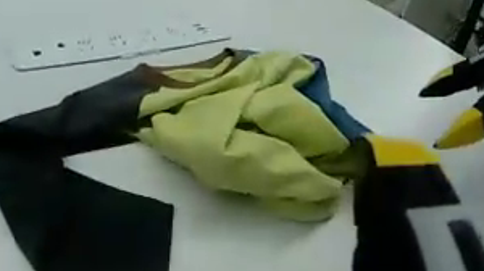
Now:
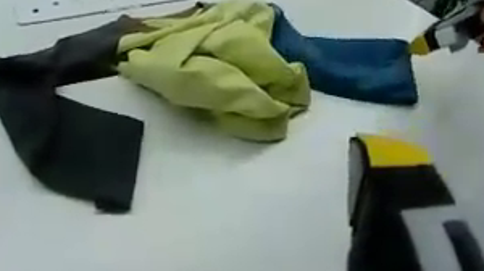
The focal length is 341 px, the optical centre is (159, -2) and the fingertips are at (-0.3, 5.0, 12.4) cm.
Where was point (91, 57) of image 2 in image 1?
[105, 120]
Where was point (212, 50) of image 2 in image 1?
[255, 120]
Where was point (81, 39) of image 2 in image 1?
[93, 95]
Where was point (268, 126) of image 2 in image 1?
[317, 207]
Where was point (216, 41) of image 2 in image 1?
[261, 109]
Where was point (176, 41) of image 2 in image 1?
[211, 105]
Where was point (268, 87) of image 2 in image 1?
[316, 160]
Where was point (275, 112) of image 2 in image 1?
[328, 193]
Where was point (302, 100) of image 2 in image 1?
[350, 170]
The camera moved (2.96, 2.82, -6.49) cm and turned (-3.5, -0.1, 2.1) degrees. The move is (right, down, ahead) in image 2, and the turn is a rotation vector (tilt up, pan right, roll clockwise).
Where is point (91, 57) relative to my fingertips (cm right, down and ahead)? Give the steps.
Match in image 1: (105, 120)
Lens distortion: too large to triangulate
Depth by eye ≈ 34.6 cm
Right of the camera ≈ -7.1 cm
Down from the camera ≈ 6.1 cm
From the fingertips = (right, down, depth) − fingertips = (-7.1, 6.1, 34.6) − (-0.3, 5.0, 12.4) = (-6.8, 1.1, 22.2) cm
Between the fingers? no
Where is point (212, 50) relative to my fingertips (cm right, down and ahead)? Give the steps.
Match in image 1: (255, 120)
Lens distortion: too large to triangulate
Depth by eye ≈ 32.4 cm
Right of the camera ≈ 5.1 cm
Down from the camera ≈ 5.1 cm
From the fingertips = (right, down, depth) − fingertips = (5.1, 5.1, 32.4) − (-0.3, 5.0, 12.4) = (5.4, 0.1, 20.0) cm
Between the fingers? no
